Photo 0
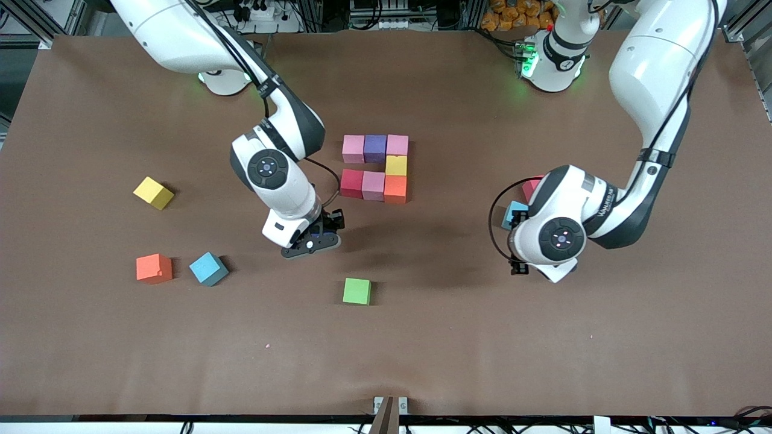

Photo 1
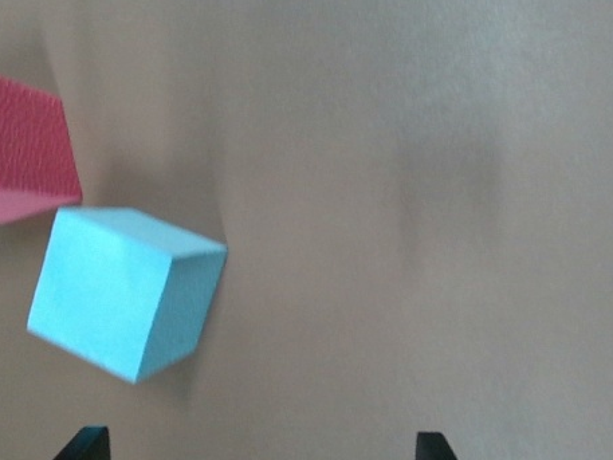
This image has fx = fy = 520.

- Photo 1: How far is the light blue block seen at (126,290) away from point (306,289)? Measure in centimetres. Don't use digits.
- nine centimetres
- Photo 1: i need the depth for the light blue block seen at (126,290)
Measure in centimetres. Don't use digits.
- twenty-two centimetres
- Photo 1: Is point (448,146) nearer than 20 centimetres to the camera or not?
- no
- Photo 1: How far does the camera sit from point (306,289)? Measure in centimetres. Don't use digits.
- twenty-six centimetres
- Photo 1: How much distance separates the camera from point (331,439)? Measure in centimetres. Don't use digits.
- twenty-six centimetres
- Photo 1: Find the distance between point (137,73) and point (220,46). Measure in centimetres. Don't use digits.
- five centimetres
